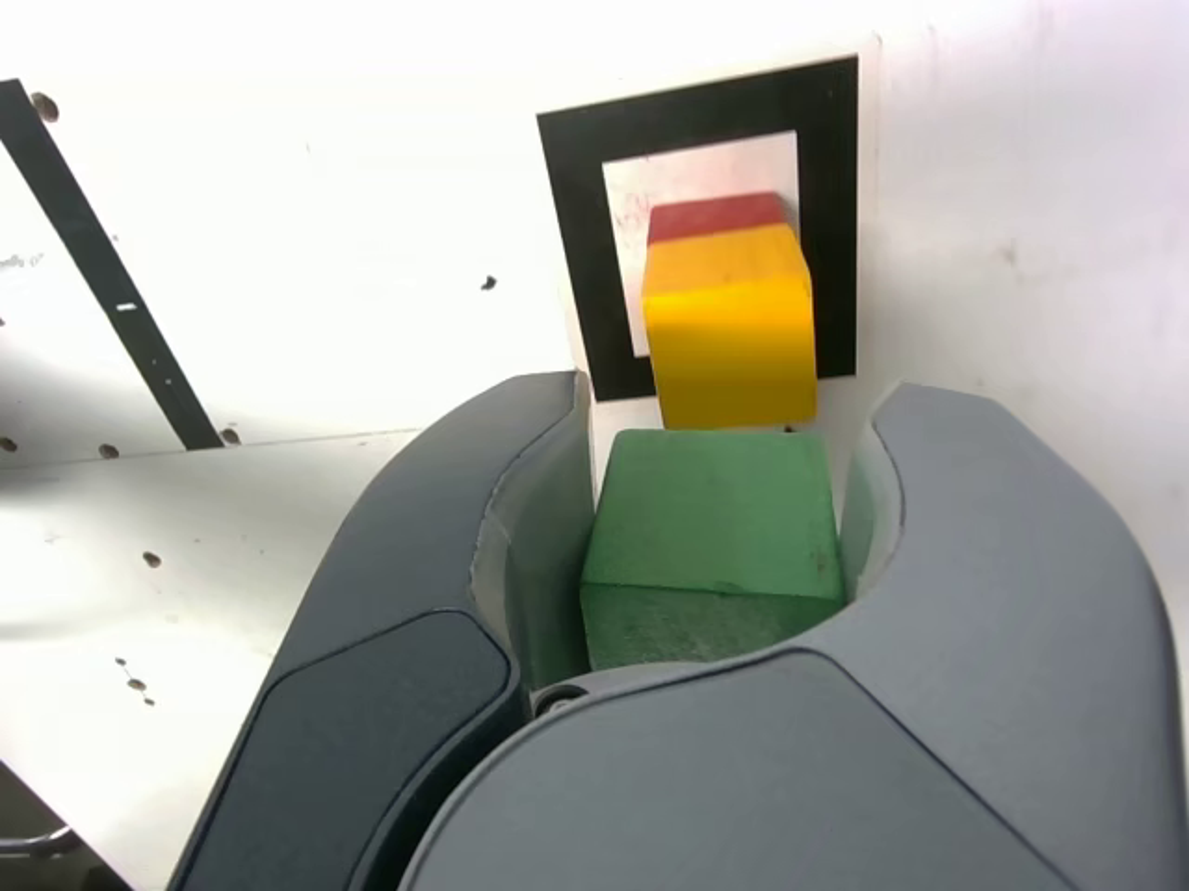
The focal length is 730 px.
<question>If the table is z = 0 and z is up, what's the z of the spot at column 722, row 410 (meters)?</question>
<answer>0.078 m.</answer>
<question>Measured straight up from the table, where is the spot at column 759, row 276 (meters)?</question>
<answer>0.074 m.</answer>
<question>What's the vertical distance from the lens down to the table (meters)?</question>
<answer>0.245 m.</answer>
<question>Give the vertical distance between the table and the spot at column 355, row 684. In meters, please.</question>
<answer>0.203 m.</answer>
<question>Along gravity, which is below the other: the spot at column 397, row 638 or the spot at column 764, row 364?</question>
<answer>The spot at column 764, row 364.</answer>
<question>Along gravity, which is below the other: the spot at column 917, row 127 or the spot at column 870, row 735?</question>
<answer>The spot at column 917, row 127.</answer>
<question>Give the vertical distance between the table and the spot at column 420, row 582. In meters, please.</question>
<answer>0.190 m.</answer>
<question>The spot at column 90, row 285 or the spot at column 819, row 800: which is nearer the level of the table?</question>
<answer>The spot at column 90, row 285.</answer>
